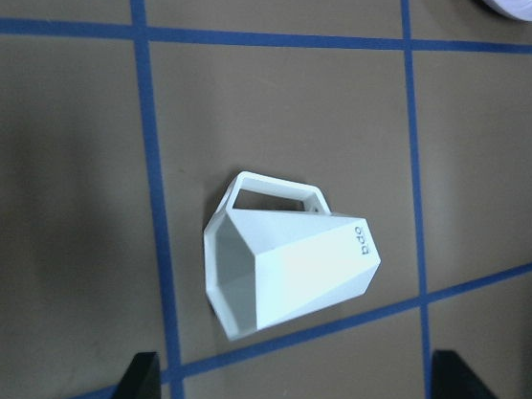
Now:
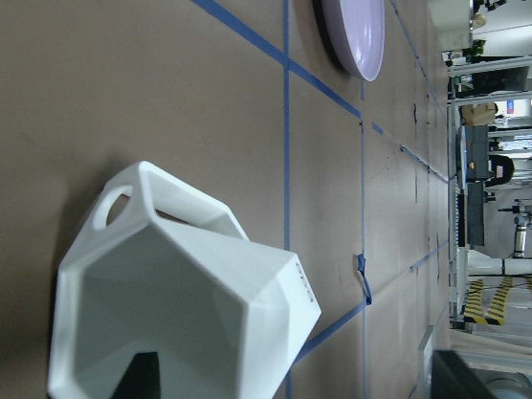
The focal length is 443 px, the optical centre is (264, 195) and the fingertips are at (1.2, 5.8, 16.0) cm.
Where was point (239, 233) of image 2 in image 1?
[321, 207]
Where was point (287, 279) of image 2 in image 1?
[330, 239]
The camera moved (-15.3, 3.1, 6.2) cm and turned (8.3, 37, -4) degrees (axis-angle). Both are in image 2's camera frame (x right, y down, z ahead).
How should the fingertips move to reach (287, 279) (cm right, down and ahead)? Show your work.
Match in image 1: (330, 239)
Lens distortion: small
Without the rotation = (330, 239) rotated by (-8.3, -37, 4) degrees = (14, 312)
Parallax in x = 14 - 287 = -273 px
Pixels from centre = 14 - 264 = -250 px
Depth = (focal length × move right - pixels from centre × move ahead) / parallax = (443 × (-15.3) - (-250) × 6.2) / (-273) = (-6777.9 - (-1550)) / (-273) = -5227.9 / (-273) = 19.1 cm
Right of the camera = (x - centre x) × depth / focal length = (287 - 264) × 19.1 / 443 = 1.0 cm
Down from the camera = (y - centre y) × depth / focal length = (279 - 195) × 19.1 / 443 = 3.6 cm
Offset = (right, down, depth) - fingertips = (1.0, 3.6, 19.1) - (1.2, 5.8, 16.0) = (-0.2, -2.2, 3.1) cm
Between the fingers? no
